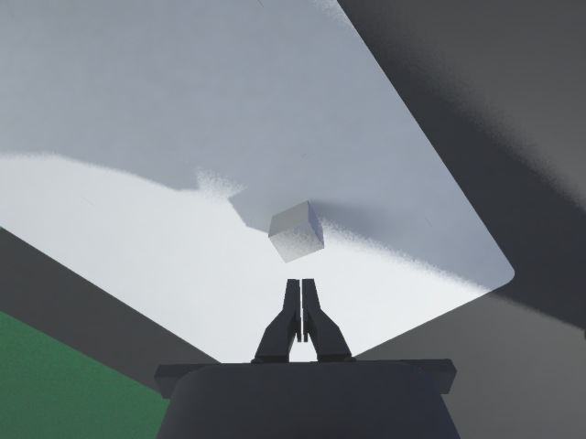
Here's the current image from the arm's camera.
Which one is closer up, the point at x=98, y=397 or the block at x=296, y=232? The block at x=296, y=232.
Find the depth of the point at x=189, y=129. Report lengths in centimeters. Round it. ~18 centimetres.
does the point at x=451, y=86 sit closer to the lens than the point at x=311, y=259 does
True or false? True.
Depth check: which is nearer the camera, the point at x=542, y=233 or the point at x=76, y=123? The point at x=76, y=123.
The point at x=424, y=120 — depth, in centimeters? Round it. ~17 centimetres.
